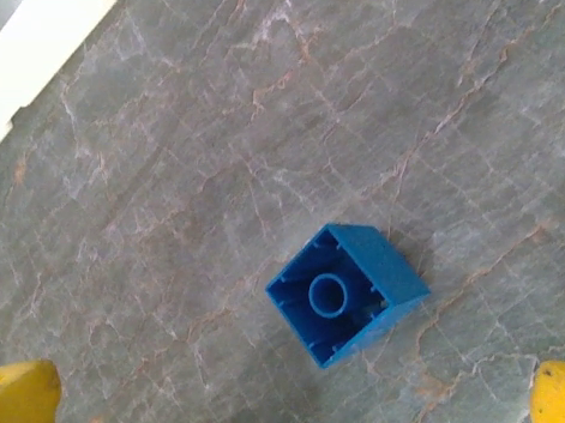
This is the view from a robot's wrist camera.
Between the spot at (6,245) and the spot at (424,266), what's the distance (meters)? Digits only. 0.279
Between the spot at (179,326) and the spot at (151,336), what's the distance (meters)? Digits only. 0.020
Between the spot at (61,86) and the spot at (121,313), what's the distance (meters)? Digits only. 0.147
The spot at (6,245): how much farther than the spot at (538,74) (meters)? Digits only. 0.167
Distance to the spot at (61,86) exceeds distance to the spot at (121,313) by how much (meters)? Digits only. 0.040
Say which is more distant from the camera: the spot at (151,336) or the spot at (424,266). spot at (151,336)
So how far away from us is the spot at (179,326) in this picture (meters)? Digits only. 0.229
